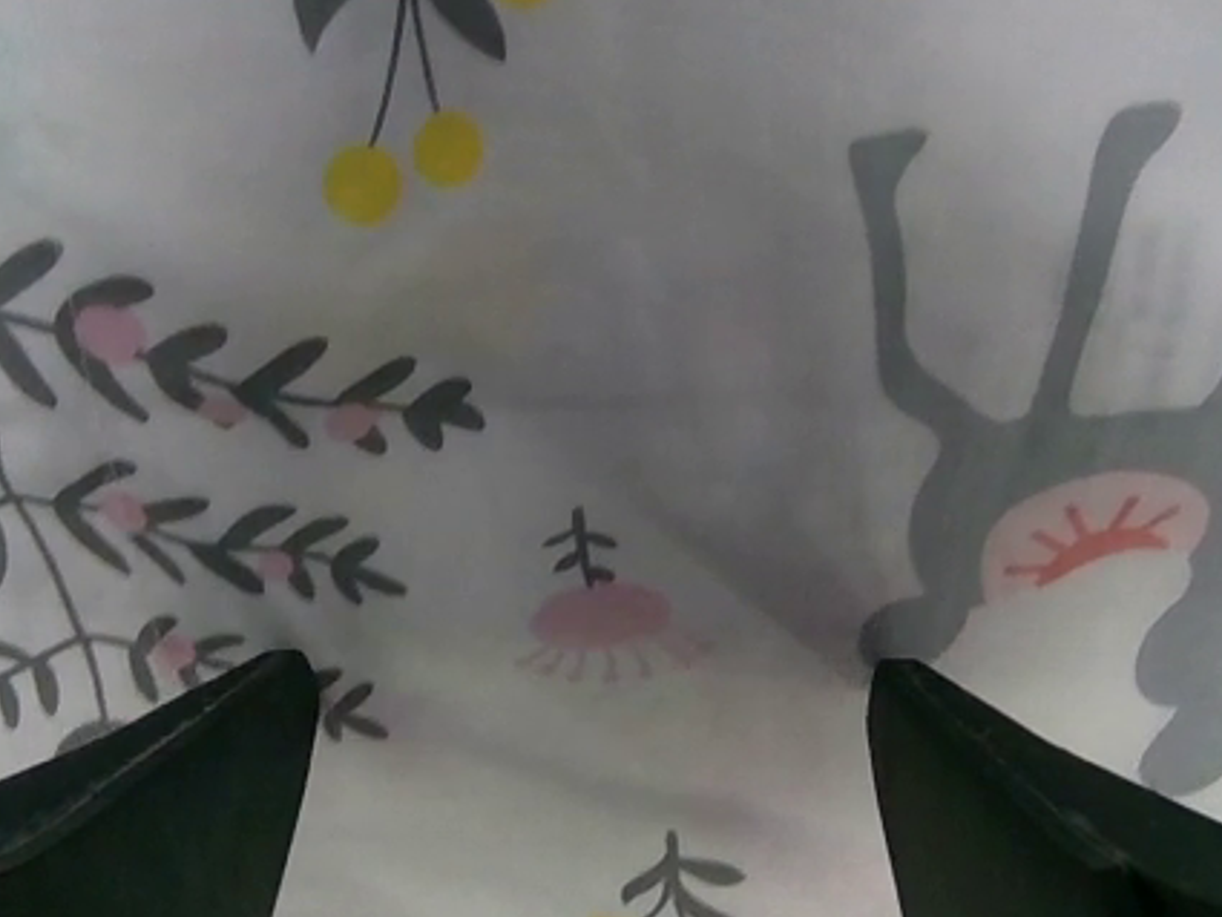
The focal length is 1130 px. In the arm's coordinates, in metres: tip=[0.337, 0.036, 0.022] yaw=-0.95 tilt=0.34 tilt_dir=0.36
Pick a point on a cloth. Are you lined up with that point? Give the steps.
Cloth: at (602, 294)
Spot straight below the gripper: (591, 672)
Gap right in the picture ≈ 0.001 m
Gap up in the picture ≈ 0.052 m
Picture right, in the arm's axes = (cos(yaw), sin(yaw)) = (cos(-0.95), sin(-0.95)) = (0.582, -0.813)
Picture up, in the arm's axes = (-sin(yaw), cos(yaw)) = (0.813, 0.582)
Move = gap right · picture right + gap up · picture up = 0.001 · (0.582, -0.813) + 0.052 · (0.813, 0.582) = (0.043, 0.029) m
Goal = tip + move = (0.337, 0.036) + (0.043, 0.029) = (0.380, 0.065) m
Distance to move = √(0.043² + 0.029²) = 0.052 m
Lined up (within 0.02 m)? 0.052 ≥ 0.02, so no
